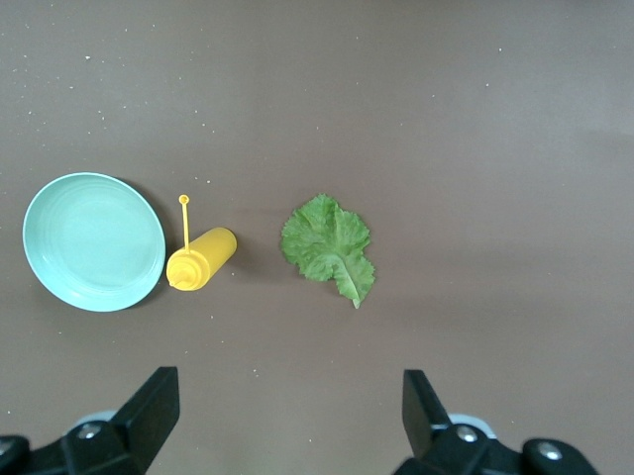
Query: How far sideways must you move the gripper to be aligned with the yellow squeeze bottle (millimetres)? Return JSON. Use signs: + is left.
Result: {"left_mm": 119}
Query: Which horizontal and vertical shift centers the end effector on the lettuce (millimetres)? Return JSON. Positive means left and down.
Result: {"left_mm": -21, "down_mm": -17}
Query: The yellow squeeze bottle — depth (millimetres)? Return JSON.
Result: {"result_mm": 411}
Query: How much approach distance remains between the fingertips and the lettuce (millimetres)? Return JSON.
Result: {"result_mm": 382}
